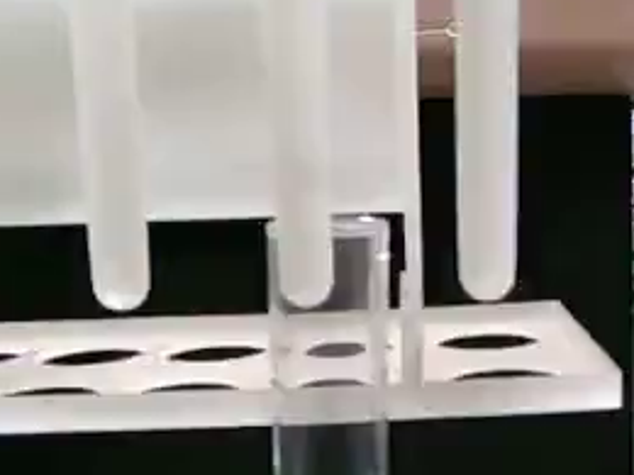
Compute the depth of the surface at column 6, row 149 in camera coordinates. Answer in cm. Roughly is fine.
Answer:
19 cm.
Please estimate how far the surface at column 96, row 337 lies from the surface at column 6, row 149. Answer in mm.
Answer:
53 mm.
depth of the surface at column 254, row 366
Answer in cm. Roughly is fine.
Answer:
20 cm.
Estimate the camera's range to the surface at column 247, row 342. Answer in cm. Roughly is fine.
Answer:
22 cm.
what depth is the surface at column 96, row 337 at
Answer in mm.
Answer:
221 mm.
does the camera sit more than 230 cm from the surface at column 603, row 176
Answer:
No.
